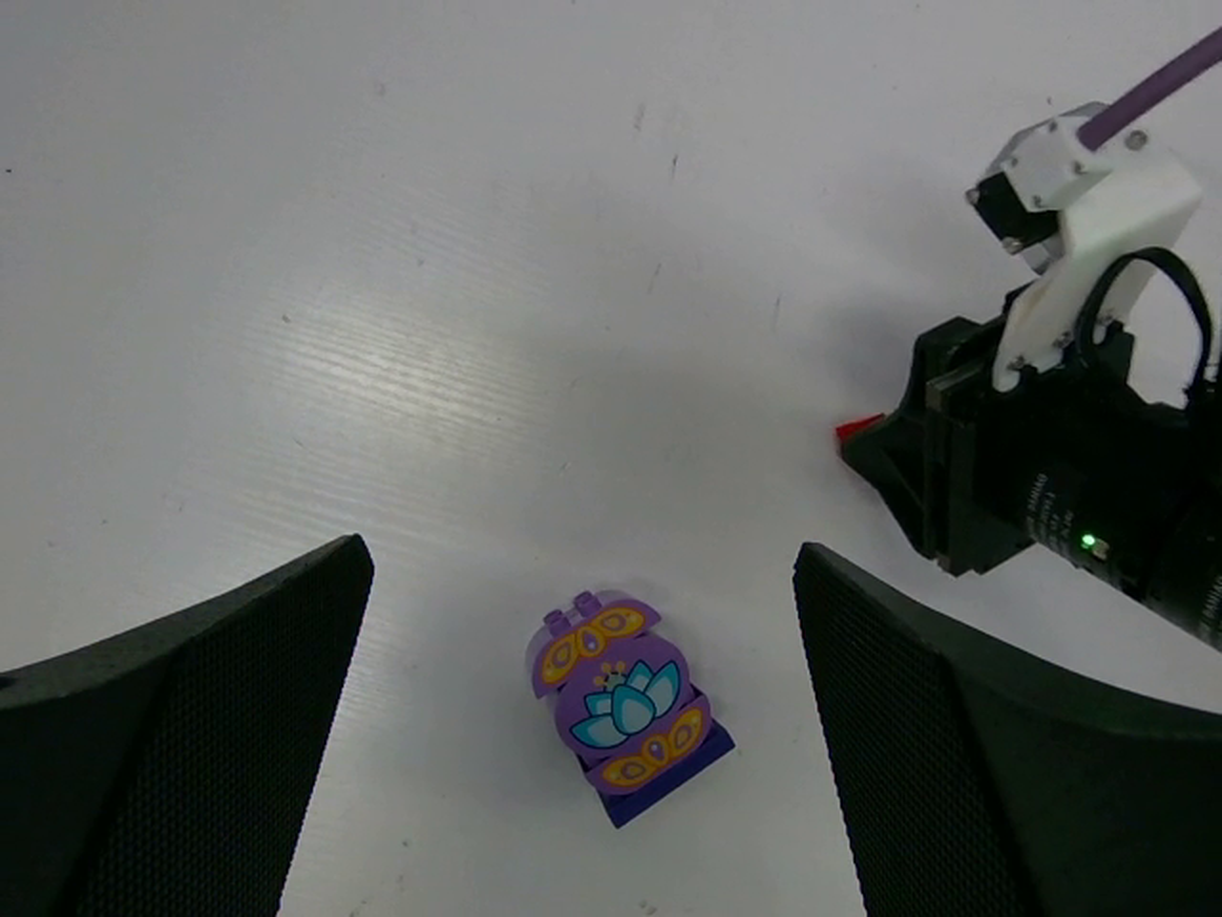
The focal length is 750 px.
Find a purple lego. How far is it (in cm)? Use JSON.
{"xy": [631, 711], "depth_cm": 32.2}
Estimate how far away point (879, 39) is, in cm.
39.1
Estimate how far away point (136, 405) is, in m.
0.318
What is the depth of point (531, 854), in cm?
34.4
